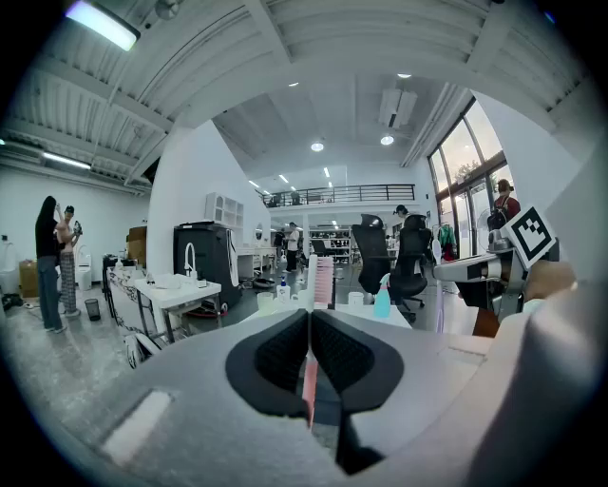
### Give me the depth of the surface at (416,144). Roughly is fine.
The picture puts the surface at (416,144) at a depth of 4.0 metres.

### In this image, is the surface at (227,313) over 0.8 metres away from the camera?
yes

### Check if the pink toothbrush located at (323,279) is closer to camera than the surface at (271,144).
yes

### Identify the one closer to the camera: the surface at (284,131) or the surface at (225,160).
Of the two, the surface at (284,131) and the surface at (225,160), the one nearest the camera is the surface at (225,160).

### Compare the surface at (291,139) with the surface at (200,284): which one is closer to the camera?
Of the surface at (291,139) and the surface at (200,284), nearest the camera position is the surface at (200,284).

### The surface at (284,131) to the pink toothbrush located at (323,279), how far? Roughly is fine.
Measured in 3D, the distance from the surface at (284,131) to the pink toothbrush located at (323,279) is 7.2 metres.

